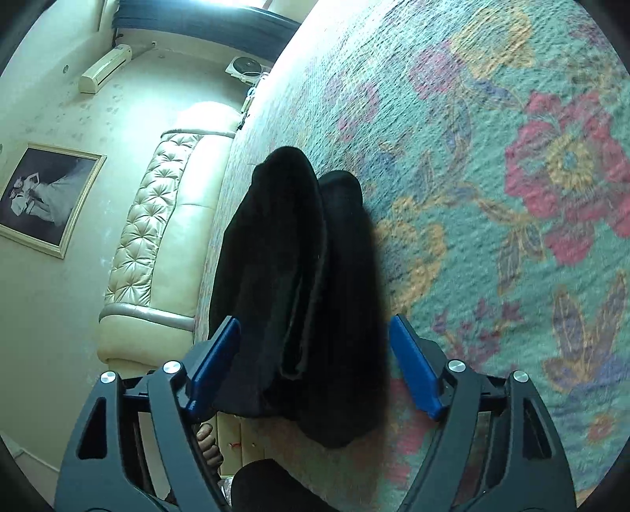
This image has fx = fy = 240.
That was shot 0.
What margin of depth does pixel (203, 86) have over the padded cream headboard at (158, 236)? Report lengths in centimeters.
about 70.3cm
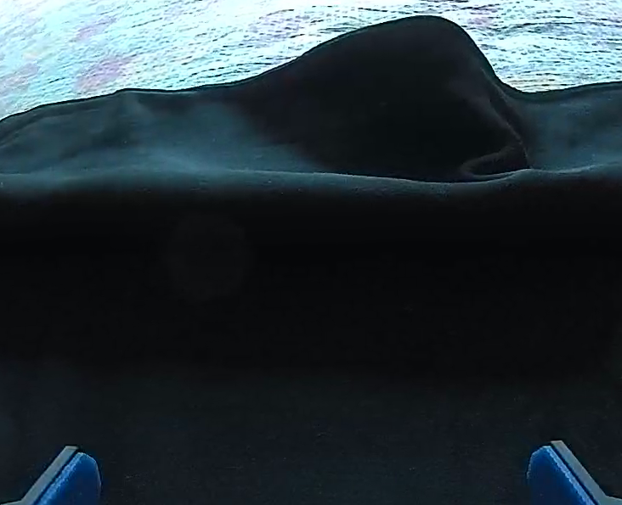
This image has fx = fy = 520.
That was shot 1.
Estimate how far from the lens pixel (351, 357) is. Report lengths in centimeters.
about 19.2cm
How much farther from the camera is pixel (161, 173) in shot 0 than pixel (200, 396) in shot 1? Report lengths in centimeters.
104.0cm
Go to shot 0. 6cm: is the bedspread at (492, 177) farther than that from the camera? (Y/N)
Y
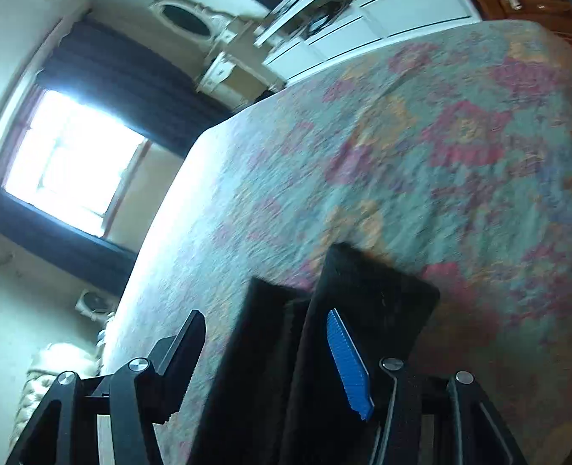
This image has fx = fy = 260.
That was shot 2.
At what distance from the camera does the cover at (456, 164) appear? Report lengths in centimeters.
about 14.0cm
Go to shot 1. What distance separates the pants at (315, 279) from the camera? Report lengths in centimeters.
about 21.6cm
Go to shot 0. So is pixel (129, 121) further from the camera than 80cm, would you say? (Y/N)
Y
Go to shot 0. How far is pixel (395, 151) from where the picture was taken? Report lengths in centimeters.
about 15.3cm
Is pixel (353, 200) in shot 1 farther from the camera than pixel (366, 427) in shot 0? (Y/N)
Y
